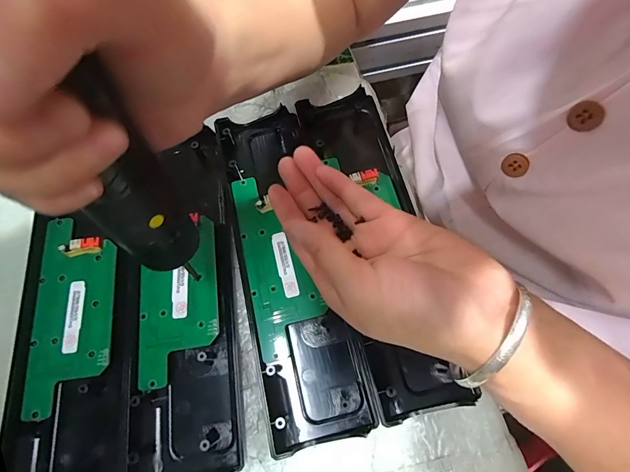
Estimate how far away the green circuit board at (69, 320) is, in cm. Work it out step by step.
Edge pixels: (69, 217), (43, 420)
True size ≈ 14.3 cm
Apparent size = √((69 − 43)² + (420 − 217)²) = 205 px
Focal length ≈ 350 px
Depth = focal length × true size / apparent size = 350 × 14.3 / 205 = 24.4 cm
